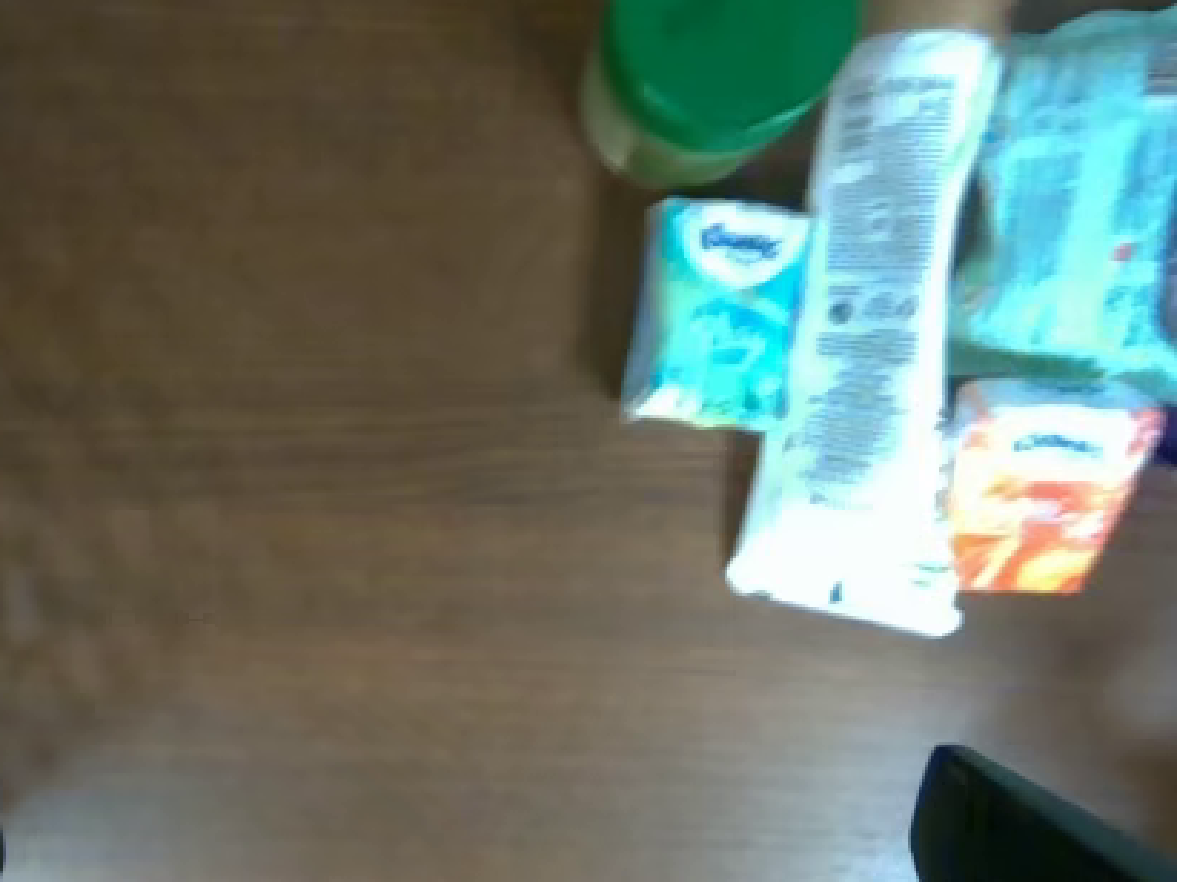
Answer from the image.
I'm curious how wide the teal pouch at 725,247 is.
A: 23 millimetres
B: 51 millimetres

B: 51 millimetres

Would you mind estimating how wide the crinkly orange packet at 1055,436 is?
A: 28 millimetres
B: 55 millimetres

B: 55 millimetres

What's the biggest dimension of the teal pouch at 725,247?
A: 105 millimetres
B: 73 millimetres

B: 73 millimetres

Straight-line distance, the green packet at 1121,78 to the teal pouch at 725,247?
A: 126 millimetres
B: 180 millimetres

A: 126 millimetres

